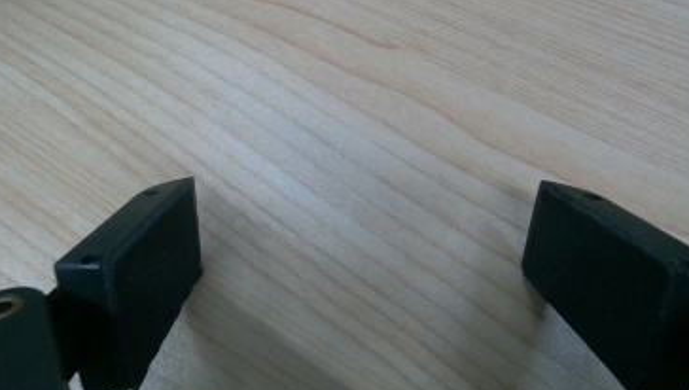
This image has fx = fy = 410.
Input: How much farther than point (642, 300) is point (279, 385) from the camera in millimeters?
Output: 23 mm
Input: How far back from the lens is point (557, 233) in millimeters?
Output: 82 mm
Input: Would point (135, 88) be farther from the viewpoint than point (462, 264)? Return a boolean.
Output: true
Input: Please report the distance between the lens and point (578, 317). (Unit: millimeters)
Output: 77 mm
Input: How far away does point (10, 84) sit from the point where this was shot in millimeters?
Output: 122 mm
